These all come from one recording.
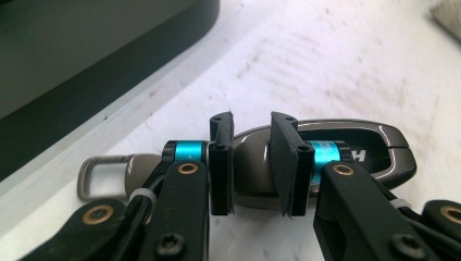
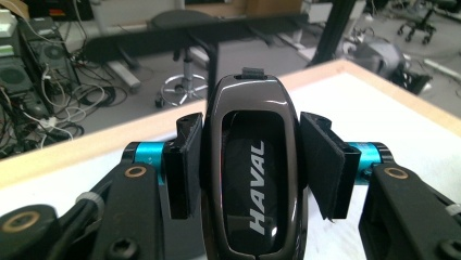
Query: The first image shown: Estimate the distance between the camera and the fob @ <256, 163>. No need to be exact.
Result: 4in
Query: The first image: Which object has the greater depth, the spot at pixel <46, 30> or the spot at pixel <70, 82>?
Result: the spot at pixel <46, 30>
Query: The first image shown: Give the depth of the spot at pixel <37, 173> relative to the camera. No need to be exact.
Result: 5in
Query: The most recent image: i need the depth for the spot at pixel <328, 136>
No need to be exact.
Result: 3in
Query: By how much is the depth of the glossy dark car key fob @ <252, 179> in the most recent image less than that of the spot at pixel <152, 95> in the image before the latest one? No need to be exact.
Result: 2in
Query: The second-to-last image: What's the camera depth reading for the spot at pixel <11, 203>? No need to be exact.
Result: 4in
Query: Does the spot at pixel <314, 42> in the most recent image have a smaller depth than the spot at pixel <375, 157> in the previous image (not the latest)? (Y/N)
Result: N
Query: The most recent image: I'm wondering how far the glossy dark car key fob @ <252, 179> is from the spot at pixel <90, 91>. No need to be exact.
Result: 64in
